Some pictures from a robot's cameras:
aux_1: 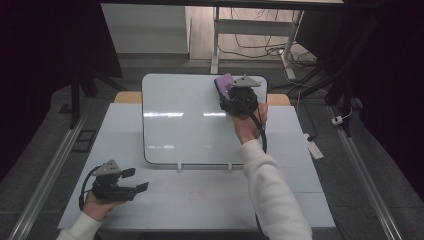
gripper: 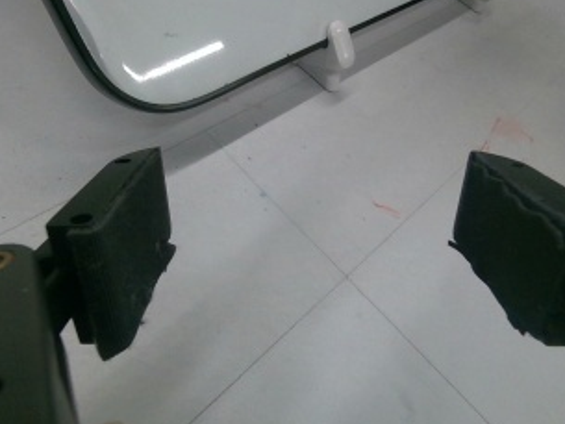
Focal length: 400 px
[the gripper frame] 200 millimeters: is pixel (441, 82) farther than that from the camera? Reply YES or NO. YES
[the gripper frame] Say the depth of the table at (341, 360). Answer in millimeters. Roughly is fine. 144 millimeters
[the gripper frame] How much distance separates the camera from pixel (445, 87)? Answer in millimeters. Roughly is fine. 244 millimeters
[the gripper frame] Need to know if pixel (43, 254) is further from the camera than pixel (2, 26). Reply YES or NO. NO
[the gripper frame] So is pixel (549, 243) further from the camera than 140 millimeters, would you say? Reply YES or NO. NO
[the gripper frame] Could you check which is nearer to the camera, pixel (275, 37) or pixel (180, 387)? Pixel (180, 387)
